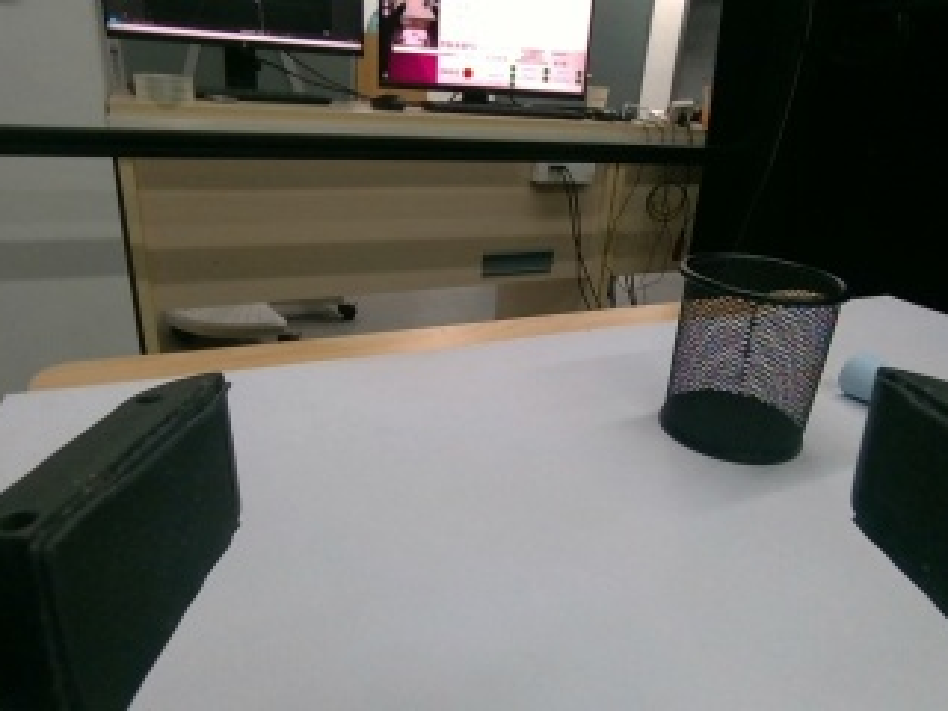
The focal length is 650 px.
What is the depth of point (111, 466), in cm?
6.5
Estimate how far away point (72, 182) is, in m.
1.193
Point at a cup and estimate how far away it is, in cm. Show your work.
Position in the image: (762, 303)
Edges: (675, 347), (818, 369)
Size in pixels = √((818 - 675)² + (369 - 347)²) = 145 px
Physical size ≈ 7.5 cm
Distance = focal length × physical size / size in pixels = 650 × 7.5 / 145 = 33.6 cm
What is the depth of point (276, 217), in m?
1.409
